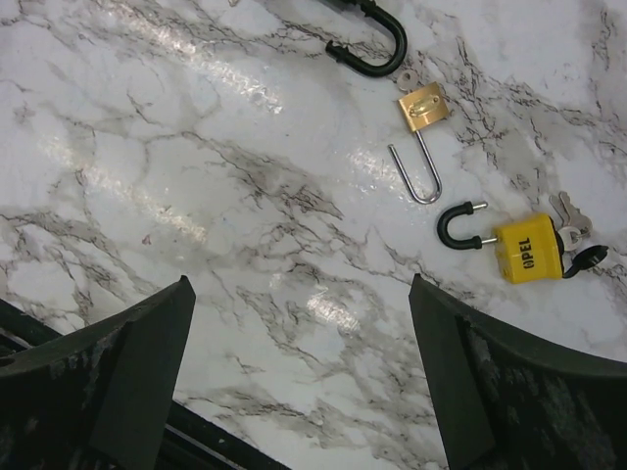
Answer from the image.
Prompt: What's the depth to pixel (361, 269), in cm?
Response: 30.4 cm.

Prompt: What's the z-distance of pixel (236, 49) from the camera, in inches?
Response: 11.0 in.

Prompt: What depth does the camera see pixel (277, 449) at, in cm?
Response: 33.0 cm.

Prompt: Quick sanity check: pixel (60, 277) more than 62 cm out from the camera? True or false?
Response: False.

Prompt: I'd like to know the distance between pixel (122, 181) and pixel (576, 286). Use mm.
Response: 366 mm.

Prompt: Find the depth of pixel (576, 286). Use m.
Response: 0.304 m.

